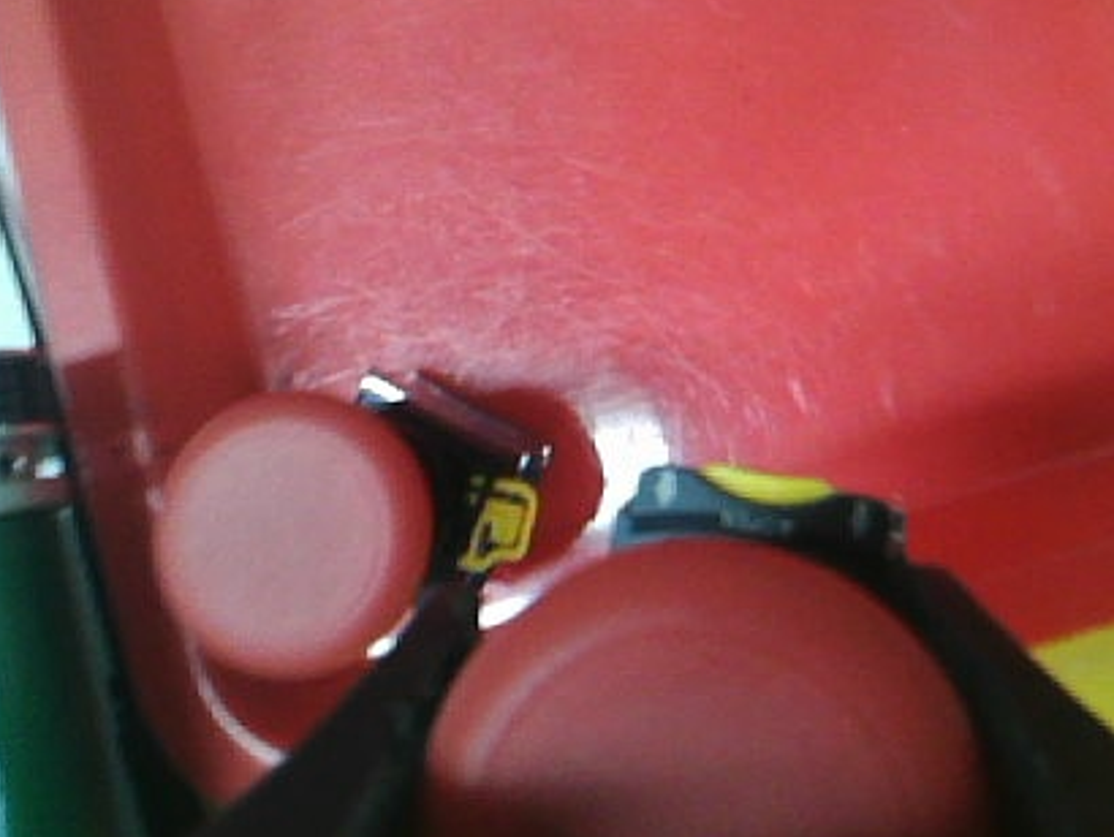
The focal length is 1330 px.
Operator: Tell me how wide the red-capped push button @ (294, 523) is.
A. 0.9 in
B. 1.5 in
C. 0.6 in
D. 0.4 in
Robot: B. 1.5 in
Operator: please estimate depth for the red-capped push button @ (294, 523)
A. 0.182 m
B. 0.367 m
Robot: A. 0.182 m
